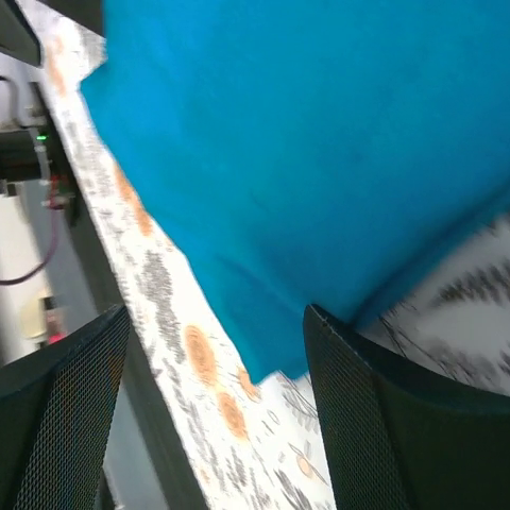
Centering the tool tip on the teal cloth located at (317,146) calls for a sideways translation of 0.030 metres right.
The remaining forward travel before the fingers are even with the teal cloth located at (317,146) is 0.023 metres.
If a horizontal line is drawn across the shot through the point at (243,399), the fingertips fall above it.
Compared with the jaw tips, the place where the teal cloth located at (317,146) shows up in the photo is higher.
